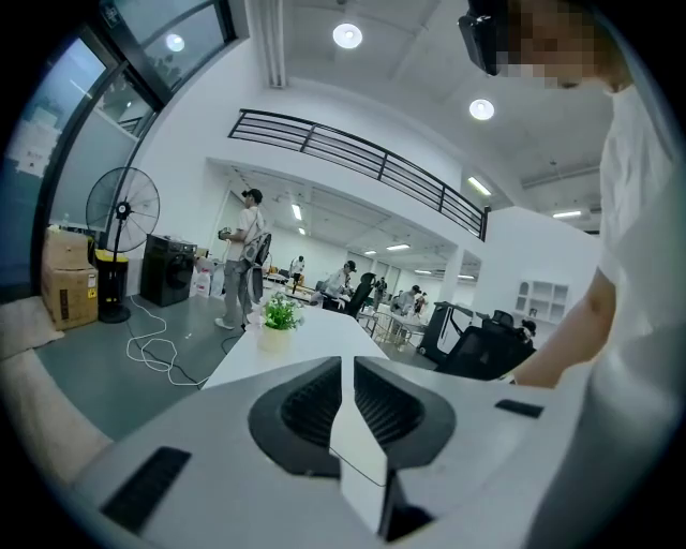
Who is nearer to the camera, the surface at (481,186) or the small potted plant located at (280,314)?
small potted plant located at (280,314)
the surface at (452,332) or the surface at (386,133) nearer to camera
surface at (452,332)
Range to the surface at (464,246) (meters)? Just the number.
3.06
Can you tell me whether the surface at (433,334) or the surface at (311,260) is closer to the camera?
surface at (433,334)
